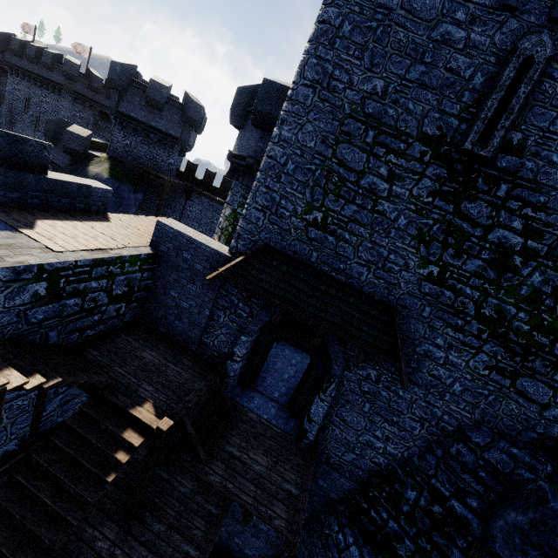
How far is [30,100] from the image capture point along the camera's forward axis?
3412cm

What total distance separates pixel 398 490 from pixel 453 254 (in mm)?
7239

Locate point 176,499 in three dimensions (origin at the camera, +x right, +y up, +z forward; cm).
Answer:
(-312, -670, 849)

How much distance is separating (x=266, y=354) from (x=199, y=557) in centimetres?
587

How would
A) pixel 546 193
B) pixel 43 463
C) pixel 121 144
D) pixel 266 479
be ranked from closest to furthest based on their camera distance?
pixel 43 463 < pixel 546 193 < pixel 266 479 < pixel 121 144

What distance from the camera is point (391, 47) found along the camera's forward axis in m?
7.06

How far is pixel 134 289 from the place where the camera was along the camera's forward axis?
373 inches

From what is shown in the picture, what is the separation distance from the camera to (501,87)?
6.47 m

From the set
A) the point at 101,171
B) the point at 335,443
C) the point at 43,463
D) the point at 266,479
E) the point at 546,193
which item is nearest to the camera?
the point at 43,463

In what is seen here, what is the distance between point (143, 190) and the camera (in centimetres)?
2450

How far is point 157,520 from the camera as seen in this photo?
7832mm

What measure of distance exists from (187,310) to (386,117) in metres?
8.52

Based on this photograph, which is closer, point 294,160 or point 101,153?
point 294,160

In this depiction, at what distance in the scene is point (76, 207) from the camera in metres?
10.0

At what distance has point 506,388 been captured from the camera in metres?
7.57

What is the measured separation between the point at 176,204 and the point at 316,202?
70.5 ft

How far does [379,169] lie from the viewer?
298 inches

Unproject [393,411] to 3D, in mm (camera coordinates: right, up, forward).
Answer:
(3503, -4062, 8523)

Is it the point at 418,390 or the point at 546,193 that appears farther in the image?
the point at 418,390

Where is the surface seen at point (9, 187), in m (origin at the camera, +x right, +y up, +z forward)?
(-7.69, 2.62, 7.95)

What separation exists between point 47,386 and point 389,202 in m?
8.93

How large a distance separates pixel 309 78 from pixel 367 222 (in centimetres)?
428

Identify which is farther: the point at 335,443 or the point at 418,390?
the point at 335,443
